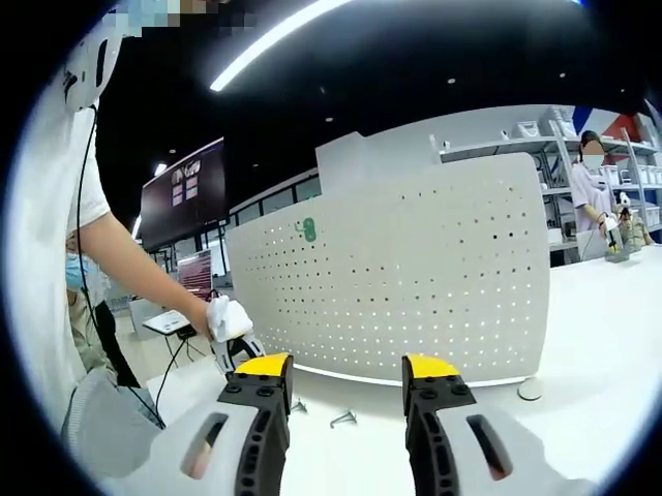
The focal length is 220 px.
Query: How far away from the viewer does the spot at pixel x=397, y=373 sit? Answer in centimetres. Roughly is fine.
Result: ~36 centimetres
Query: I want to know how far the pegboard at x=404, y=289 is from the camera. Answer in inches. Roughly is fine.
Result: ~13 inches
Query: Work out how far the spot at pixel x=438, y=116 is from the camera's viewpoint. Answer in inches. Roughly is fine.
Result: ~93 inches
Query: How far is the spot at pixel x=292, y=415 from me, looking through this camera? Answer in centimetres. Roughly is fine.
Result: ~30 centimetres
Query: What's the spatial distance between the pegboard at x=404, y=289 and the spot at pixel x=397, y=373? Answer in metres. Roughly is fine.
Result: ~0.17 metres
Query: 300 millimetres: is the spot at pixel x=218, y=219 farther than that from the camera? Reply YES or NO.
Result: YES
